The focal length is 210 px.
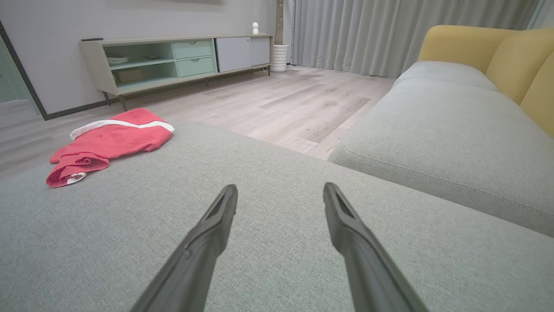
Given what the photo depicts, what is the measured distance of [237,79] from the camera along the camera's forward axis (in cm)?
270.0

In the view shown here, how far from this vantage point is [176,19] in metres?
2.044

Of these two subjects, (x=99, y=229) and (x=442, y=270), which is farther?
(x=99, y=229)

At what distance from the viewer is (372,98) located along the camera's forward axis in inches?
83.08

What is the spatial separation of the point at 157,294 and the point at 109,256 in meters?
0.226

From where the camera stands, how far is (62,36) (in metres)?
1.456

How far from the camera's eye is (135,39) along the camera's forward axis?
1.600 metres

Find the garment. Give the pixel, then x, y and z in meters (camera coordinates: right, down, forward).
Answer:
(110, 142), at (-0.325, -0.060, 0.407)

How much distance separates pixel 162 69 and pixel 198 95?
1.309 feet

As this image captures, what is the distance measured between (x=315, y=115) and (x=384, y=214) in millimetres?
1513

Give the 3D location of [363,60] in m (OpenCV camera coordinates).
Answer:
(1.278, -1.688, 3.130)

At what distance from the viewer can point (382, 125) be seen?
58.8cm

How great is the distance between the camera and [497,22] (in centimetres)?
222.2

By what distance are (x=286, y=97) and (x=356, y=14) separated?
2.018 meters

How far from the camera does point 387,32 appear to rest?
2.816 meters

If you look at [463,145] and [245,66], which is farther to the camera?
[245,66]

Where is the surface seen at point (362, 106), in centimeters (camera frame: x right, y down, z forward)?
(74.6, -58.8, 186.9)
